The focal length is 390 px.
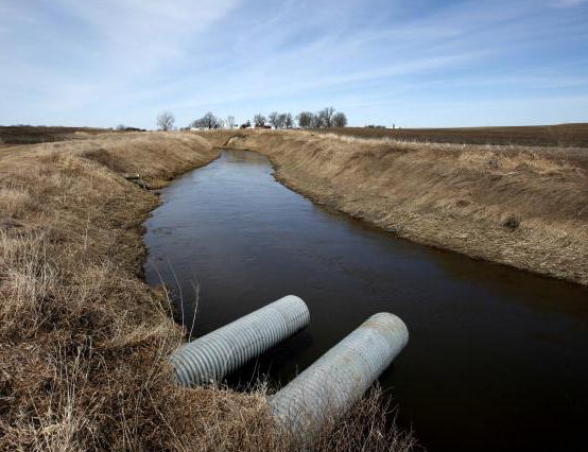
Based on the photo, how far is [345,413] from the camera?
525cm

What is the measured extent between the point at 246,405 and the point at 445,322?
258 inches

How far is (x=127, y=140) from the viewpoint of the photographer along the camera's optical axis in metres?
40.9

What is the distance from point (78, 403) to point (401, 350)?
227 inches

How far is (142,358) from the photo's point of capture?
526 cm

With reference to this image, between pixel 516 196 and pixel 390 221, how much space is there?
5.54m

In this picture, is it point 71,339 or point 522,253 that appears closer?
point 71,339

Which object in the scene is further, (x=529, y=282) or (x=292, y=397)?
(x=529, y=282)

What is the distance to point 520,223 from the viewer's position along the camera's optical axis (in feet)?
49.1

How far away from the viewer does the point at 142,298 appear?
911 centimetres

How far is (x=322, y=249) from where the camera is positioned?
15181 mm

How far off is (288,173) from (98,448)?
34.6 m

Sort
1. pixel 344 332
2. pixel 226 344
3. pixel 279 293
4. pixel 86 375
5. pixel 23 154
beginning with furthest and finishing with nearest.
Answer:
pixel 23 154 > pixel 279 293 > pixel 344 332 > pixel 226 344 > pixel 86 375

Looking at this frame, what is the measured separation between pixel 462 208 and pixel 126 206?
16.6 meters

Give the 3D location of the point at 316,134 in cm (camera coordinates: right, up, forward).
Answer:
(301, 1191, 5084)

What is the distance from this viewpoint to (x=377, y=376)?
6.50 meters

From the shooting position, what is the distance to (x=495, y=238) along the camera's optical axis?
49.3ft

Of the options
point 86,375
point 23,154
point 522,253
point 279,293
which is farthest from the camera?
point 23,154

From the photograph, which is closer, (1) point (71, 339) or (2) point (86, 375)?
(2) point (86, 375)

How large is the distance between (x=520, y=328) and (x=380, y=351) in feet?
15.3

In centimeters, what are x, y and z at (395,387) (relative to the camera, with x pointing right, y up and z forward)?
(187, -297, 714)

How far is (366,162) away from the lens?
27.5m

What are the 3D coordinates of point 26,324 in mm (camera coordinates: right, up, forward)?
(-3446, -1265, 5202)
